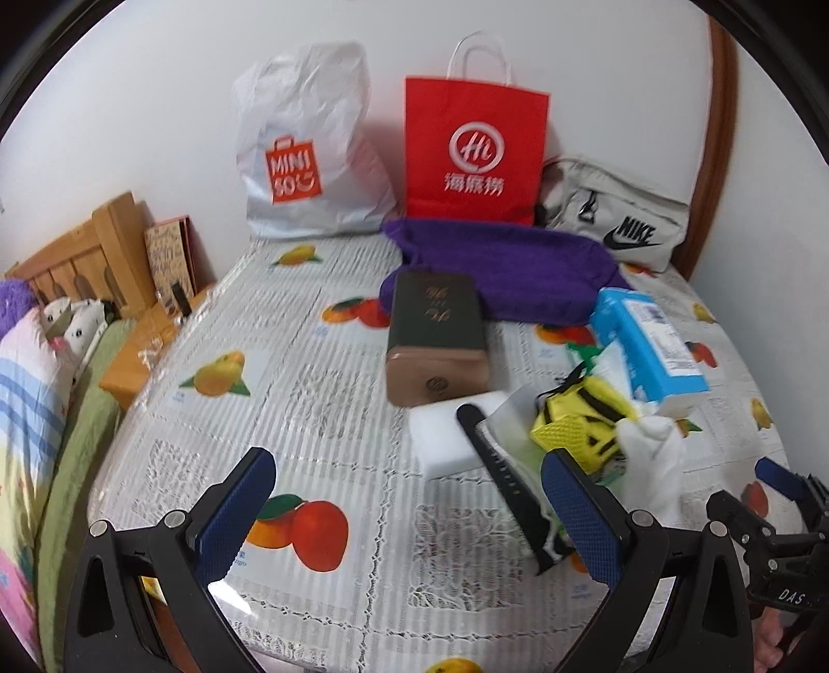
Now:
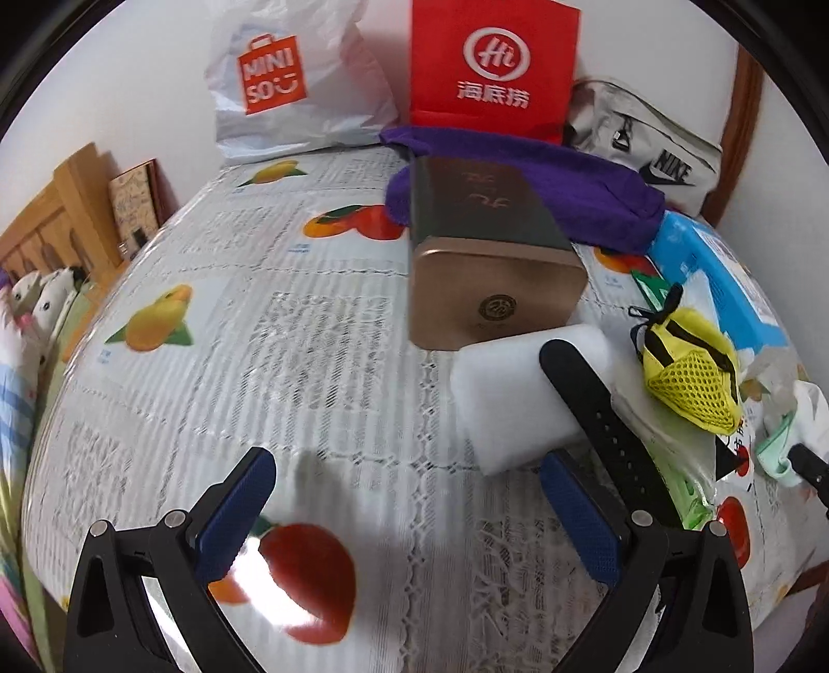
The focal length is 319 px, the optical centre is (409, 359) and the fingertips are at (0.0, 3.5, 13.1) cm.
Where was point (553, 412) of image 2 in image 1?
[462, 446]
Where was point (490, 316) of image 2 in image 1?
[433, 388]
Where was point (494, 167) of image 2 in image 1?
[450, 279]
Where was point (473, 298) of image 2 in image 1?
[422, 379]
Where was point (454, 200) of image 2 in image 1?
[415, 315]
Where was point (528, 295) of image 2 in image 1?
[455, 377]
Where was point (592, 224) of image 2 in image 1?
[535, 308]
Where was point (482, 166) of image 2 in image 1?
[442, 280]
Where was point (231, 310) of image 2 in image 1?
[275, 374]
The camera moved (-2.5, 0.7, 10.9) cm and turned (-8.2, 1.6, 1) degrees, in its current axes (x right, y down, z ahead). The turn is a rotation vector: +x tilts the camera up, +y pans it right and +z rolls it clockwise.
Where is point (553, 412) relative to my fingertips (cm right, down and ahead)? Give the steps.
In image 1: (462, 446)
Lens distortion: too large to triangulate
Depth by eye ≈ 11.3 cm
Right of the camera ≈ 5.6 cm
Down from the camera ≈ 2.1 cm
From the fingertips = (right, down, depth) - fingertips = (5.6, 2.1, 11.3) - (0.0, 3.5, 13.1) = (5.6, -1.4, -1.8) cm
Would closing now pinch that exact spot? no
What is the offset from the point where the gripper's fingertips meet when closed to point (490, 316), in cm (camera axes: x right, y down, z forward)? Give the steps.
In image 1: (433, 388)
Lens distortion: small
With the camera's turn undone = (433, 388) rotated by (8.2, -1.6, -1) degrees = (424, 342)
Parallax in x = 424 - 490 = -66 px
Pixels from centre = 424 - 409 = 15 px
Depth = (focal length * move right - pixels from centre * move ahead) / parallax = (319 * (-2.5) - 15 * 10.9) / (-66) = (-797.5 - 163.5) / (-66) = -961 / (-66) = 14.6 cm
Right of the camera ≈ 3.8 cm
Down from the camera ≈ -2.1 cm
From the fingertips = (right, down, depth) - fingertips = (3.8, -2.1, 14.6) - (0.0, 3.5, 13.1) = (3.8, -5.6, 1.5) cm
Would closing now pinch that exact spot? no
